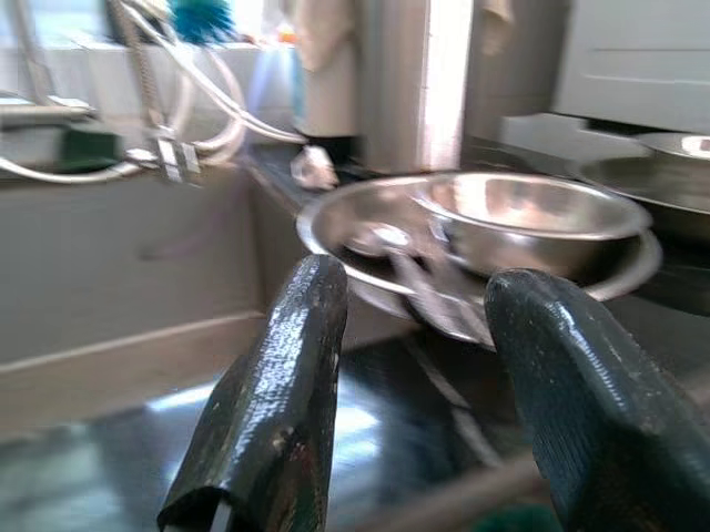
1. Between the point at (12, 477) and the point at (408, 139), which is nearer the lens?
Looks like the point at (12, 477).
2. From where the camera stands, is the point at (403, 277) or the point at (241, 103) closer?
The point at (403, 277) is nearer the lens.
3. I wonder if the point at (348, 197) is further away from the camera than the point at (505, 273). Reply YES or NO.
YES
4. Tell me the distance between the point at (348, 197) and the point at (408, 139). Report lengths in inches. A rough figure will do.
About 6 inches.
